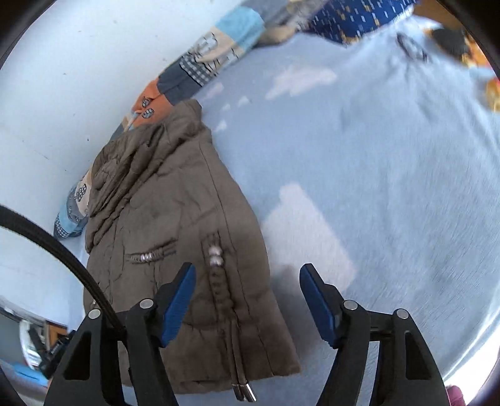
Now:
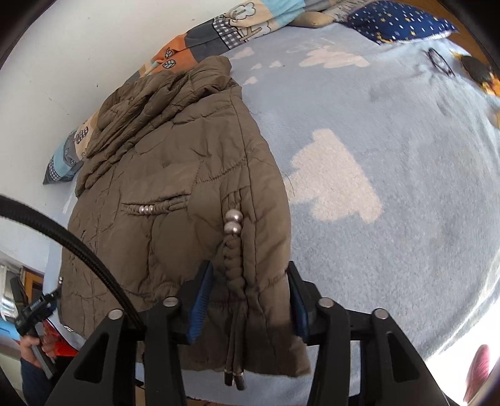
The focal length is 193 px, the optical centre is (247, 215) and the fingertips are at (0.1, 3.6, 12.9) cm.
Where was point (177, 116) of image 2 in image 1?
[160, 168]
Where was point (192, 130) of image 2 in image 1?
[171, 181]
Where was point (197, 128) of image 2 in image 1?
[175, 179]
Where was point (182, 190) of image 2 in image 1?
[171, 236]
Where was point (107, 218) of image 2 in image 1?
[116, 269]
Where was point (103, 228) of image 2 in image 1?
[114, 278]
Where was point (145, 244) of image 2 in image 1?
[151, 288]
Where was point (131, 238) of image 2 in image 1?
[138, 284]
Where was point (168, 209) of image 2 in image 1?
[163, 254]
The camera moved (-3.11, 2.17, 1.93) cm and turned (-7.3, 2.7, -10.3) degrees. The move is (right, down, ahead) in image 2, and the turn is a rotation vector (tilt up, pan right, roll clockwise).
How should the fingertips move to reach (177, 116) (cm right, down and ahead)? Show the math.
Match in image 1: (160, 168)
Lens distortion: too large to triangulate
Depth by eye ≈ 24.9 cm
Right of the camera ≈ -10.6 cm
Down from the camera ≈ -15.0 cm
From the fingertips = (right, down, depth) − fingertips = (-10.6, -15.0, 24.9) − (0.1, 3.6, 12.9) = (-10.7, -18.6, 12.0) cm
Is that point where the fingertips would close? no
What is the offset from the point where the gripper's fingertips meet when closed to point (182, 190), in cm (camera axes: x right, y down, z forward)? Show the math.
Match in image 1: (171, 236)
Lens distortion: too large to triangulate
Depth by eye ≈ 16.4 cm
Right of the camera ≈ -5.8 cm
Down from the camera ≈ -2.3 cm
From the fingertips = (right, down, depth) − fingertips = (-5.8, -2.3, 16.4) − (0.1, 3.6, 12.9) = (-5.9, -5.9, 3.5) cm
Is that point where the fingertips would close? no
